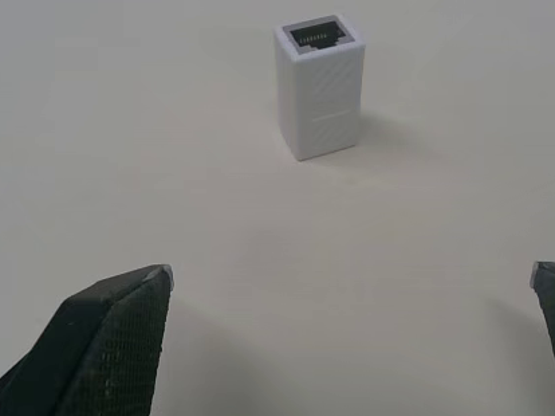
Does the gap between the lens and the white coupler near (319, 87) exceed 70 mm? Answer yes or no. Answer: Yes.
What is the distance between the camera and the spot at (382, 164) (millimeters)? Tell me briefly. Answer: The camera depth at the spot at (382, 164) is 157 mm.
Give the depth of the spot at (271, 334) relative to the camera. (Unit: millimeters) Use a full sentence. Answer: From the lens, the spot at (271, 334) is about 118 mm away.
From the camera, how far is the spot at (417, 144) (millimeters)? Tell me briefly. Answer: The spot at (417, 144) is at a depth of 161 mm.
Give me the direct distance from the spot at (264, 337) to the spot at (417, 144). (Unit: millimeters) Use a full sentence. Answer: The spot at (264, 337) and the spot at (417, 144) are 79 mm apart.
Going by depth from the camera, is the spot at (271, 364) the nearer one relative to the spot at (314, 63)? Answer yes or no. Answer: Yes.
